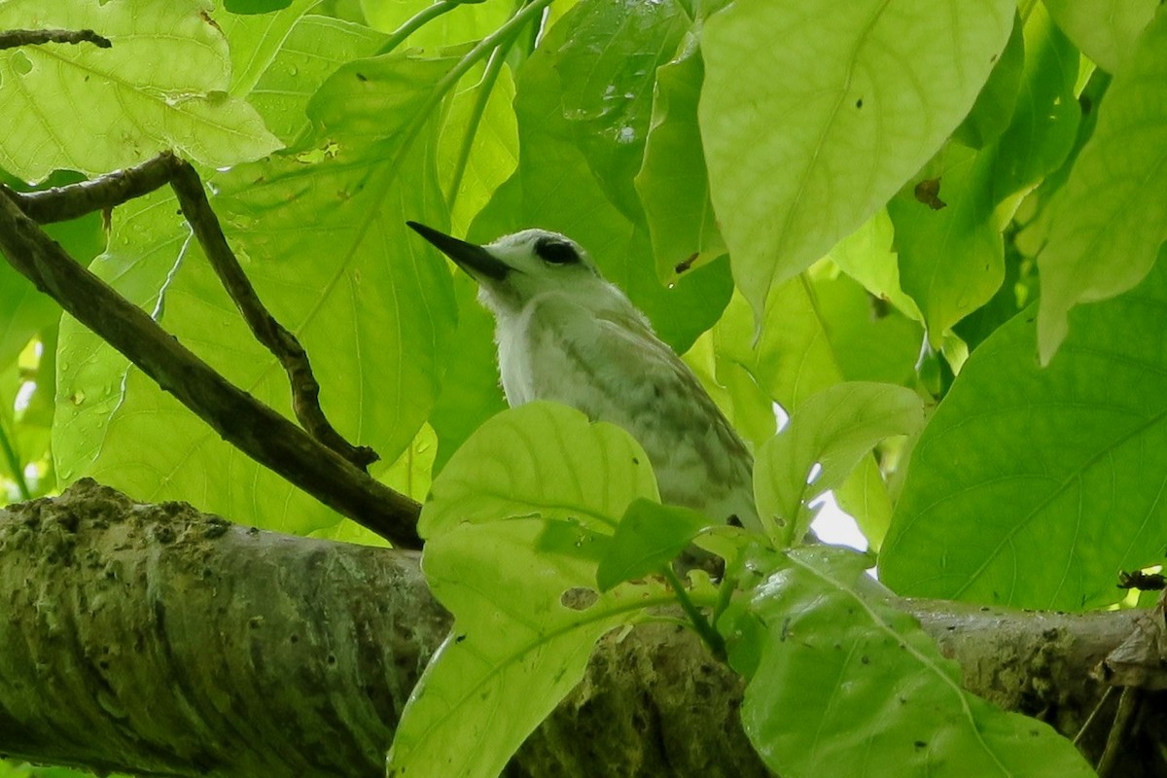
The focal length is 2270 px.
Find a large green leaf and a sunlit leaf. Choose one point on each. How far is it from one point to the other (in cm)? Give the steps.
Large green leaf: pixel (304, 287), depth ≈ 98.6 cm
Sunlit leaf: pixel (984, 191), depth ≈ 98.0 cm
Offset in the image plane ≈ 29.7 cm
Depth offset = 98.6 - 98.0 = 0.6 cm
Distance = √(offset in the image plane² + depth offset²) = √(29.7² + 0.6²) = 29.7 cm
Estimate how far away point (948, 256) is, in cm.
97.2
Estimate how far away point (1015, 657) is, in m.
0.726
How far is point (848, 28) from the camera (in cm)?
65.8
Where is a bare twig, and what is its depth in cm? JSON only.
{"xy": [221, 264], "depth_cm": 88.3}
